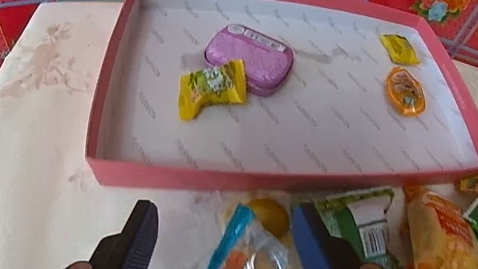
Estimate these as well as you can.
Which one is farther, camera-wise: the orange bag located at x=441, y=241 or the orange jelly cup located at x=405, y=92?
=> the orange jelly cup
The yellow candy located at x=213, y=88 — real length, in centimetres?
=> 4.5 centimetres
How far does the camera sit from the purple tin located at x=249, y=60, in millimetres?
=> 209 millimetres
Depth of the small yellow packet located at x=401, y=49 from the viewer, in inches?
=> 9.7 inches
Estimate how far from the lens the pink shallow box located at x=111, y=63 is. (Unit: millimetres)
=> 187 millimetres
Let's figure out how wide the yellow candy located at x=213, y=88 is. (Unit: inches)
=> 0.9 inches
